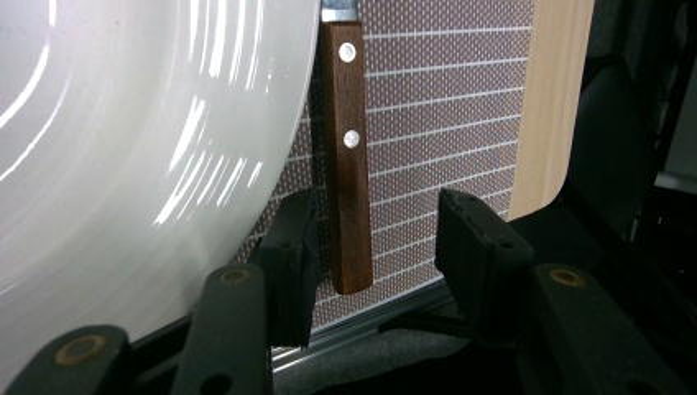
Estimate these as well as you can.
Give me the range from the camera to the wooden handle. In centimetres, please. 11.0 centimetres
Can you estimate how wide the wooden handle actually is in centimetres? 1.3 centimetres
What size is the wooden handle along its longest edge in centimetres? 9.5 centimetres
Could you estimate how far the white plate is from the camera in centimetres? 7.7 centimetres
